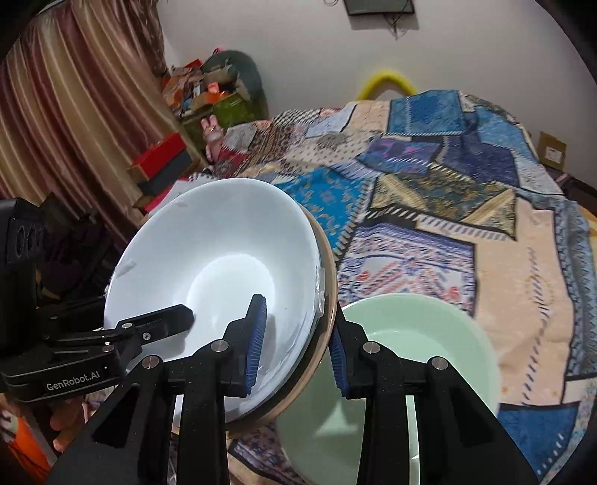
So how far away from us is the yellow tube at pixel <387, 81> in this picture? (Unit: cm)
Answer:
108.6 cm
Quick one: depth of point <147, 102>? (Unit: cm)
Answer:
118.2 cm
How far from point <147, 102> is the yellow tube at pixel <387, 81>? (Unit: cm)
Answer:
165.8 cm
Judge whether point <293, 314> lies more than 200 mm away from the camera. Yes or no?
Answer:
no
